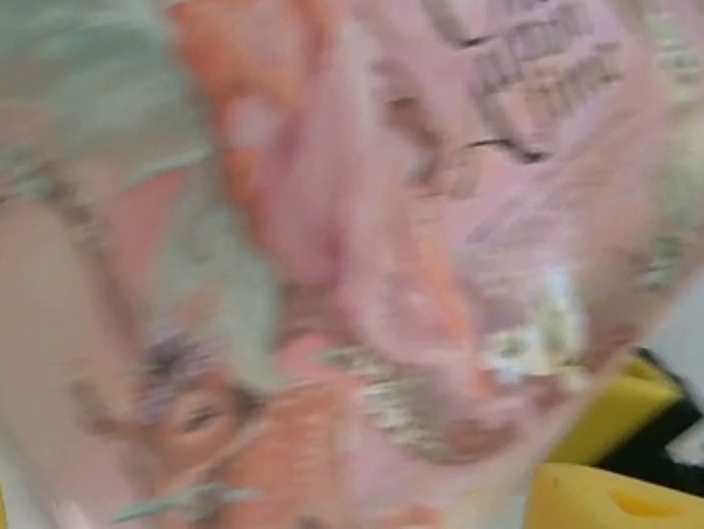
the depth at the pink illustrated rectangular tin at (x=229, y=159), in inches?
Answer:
5.5 inches
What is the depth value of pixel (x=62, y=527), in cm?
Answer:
12.1 centimetres
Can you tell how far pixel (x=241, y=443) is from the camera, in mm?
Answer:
144 millimetres
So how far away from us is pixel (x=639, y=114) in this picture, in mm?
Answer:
231 millimetres
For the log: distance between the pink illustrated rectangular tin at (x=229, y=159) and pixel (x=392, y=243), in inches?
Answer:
1.7 inches
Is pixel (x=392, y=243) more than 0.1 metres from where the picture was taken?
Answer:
yes
